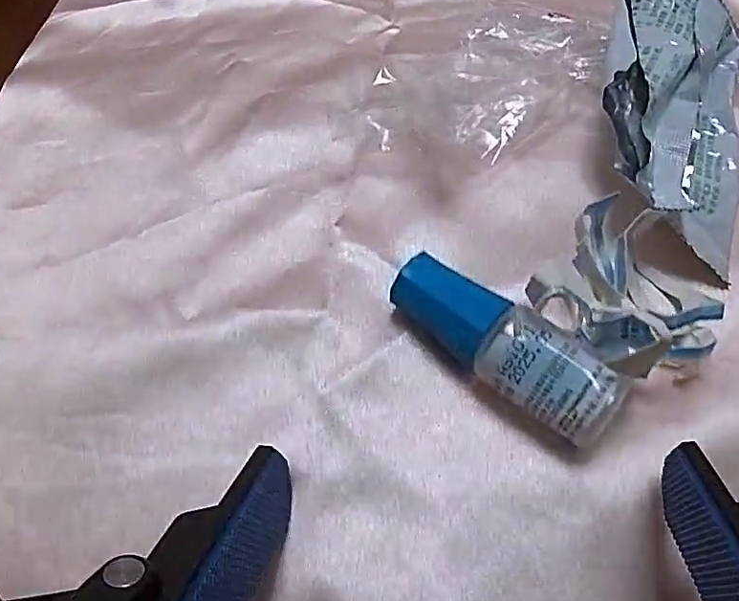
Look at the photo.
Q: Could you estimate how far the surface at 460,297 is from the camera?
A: Approx. 0.128 m
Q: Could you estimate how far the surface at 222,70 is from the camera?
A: Approx. 0.188 m
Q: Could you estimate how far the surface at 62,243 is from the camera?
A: Approx. 0.157 m
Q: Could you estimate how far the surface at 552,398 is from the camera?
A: Approx. 0.115 m
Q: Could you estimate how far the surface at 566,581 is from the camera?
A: Approx. 0.109 m
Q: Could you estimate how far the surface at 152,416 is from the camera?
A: Approx. 0.131 m
